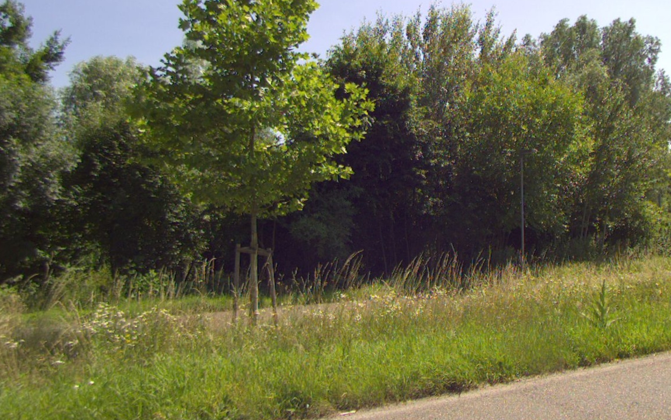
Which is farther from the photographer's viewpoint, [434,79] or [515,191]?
[434,79]

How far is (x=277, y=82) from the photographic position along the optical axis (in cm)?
970

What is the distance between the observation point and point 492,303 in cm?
798

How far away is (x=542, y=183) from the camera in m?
22.9

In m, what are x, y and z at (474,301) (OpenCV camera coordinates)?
(1.93, 1.21, 7.84)

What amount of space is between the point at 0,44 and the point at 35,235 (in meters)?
6.84

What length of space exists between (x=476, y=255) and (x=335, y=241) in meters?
5.36

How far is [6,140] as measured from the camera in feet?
53.0

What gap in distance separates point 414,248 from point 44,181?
14.3m

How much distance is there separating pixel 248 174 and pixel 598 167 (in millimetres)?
17225

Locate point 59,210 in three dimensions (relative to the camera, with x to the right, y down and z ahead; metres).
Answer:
(-8.41, 0.01, 18.53)

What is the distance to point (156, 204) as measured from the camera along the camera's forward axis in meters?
18.8

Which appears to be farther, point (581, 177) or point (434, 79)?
point (581, 177)

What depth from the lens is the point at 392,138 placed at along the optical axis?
20151mm

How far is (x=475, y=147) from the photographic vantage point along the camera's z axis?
20907 mm

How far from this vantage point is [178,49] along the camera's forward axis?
9.26m

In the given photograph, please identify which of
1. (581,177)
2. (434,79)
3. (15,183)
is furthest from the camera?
(581,177)

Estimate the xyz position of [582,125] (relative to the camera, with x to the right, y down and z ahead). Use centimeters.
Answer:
(1091, -359, 2444)

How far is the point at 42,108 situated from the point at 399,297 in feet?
47.0

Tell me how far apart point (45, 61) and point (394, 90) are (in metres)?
12.8

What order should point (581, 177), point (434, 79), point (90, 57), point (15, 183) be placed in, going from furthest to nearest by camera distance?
point (90, 57) > point (581, 177) > point (434, 79) > point (15, 183)

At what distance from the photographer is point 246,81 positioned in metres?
9.62

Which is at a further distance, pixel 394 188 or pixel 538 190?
pixel 394 188
